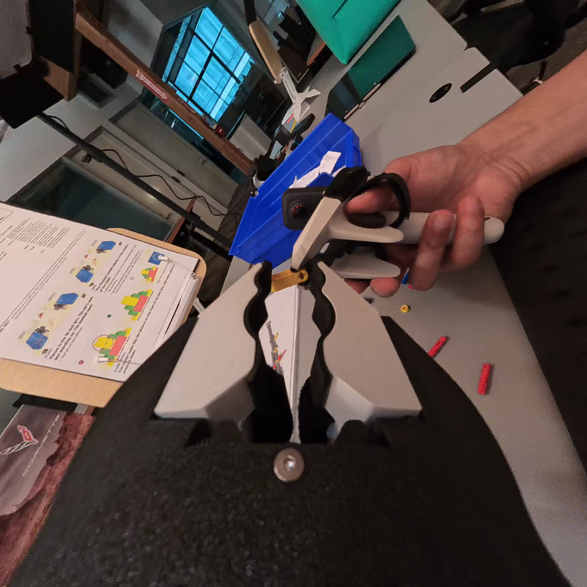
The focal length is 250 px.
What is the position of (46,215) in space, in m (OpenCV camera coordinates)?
(-0.511, -0.162, 0.509)

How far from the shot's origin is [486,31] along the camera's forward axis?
0.768m

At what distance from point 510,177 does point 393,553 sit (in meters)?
0.248

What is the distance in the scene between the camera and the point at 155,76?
343.6 cm

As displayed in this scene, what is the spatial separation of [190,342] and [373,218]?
0.447 feet

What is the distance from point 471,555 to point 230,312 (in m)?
0.086

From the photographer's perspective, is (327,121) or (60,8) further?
(60,8)

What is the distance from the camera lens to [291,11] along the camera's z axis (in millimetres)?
3433

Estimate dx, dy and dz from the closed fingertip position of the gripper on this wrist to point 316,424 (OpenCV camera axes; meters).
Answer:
(0.026, 0.161, 0.123)

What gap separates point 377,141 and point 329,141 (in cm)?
9.6

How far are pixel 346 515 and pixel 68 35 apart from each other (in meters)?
0.976

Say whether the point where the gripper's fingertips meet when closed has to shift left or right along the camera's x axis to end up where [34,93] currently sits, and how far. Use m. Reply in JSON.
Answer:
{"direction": "left", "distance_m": 0.618}

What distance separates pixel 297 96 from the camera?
1.238m

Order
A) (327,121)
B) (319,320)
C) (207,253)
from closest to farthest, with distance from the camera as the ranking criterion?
(319,320) → (327,121) → (207,253)

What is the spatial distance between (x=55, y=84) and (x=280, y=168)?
5.421 metres

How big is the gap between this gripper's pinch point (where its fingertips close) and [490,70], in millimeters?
455

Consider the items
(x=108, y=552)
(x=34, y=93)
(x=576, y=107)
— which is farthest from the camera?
(x=34, y=93)

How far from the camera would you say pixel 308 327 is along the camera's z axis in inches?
15.00

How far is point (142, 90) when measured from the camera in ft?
15.735

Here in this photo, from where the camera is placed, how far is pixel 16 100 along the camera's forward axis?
0.556 meters

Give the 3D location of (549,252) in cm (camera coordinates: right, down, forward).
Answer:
(18.9, -3.0, 18.2)

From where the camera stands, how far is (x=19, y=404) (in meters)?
1.419

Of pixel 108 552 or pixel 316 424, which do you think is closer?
pixel 108 552

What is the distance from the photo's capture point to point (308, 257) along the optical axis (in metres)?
0.143

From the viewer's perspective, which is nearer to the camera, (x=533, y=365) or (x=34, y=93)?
(x=533, y=365)

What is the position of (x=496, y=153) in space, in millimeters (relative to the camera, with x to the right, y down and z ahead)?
(161, -111, 196)

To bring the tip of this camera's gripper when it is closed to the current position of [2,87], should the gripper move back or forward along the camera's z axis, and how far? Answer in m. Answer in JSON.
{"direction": "forward", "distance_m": 0.383}
